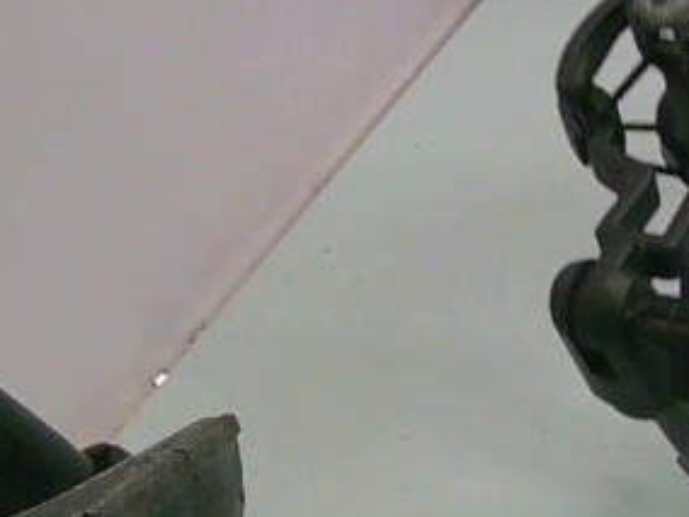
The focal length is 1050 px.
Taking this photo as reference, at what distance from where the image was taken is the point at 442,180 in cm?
82.0

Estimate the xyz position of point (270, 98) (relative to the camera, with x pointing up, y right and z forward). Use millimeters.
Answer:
(129, -55, 887)

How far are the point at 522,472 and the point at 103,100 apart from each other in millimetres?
410

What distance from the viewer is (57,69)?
76.3 cm

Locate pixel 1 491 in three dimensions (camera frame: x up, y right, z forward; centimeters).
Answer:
(-6.6, -9.4, 31.5)

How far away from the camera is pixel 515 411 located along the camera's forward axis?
2.002 ft

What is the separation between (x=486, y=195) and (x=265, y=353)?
19.7 cm

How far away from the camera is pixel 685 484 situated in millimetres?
516

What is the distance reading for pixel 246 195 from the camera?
0.882 m

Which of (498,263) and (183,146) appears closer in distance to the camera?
(498,263)

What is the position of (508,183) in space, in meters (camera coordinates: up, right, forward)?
(0.056, 0.123, 0.775)

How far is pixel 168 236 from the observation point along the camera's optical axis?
0.836m

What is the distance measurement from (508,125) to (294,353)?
25.1cm

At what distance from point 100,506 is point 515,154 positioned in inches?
27.95

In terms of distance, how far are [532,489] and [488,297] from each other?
0.542 ft

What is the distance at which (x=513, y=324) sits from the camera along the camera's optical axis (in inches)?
26.23

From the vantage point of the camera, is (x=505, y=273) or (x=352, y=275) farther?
(x=352, y=275)

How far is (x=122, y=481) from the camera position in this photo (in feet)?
0.394

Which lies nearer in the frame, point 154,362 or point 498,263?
point 498,263

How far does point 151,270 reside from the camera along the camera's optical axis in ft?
2.716

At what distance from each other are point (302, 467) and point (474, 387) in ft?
0.393
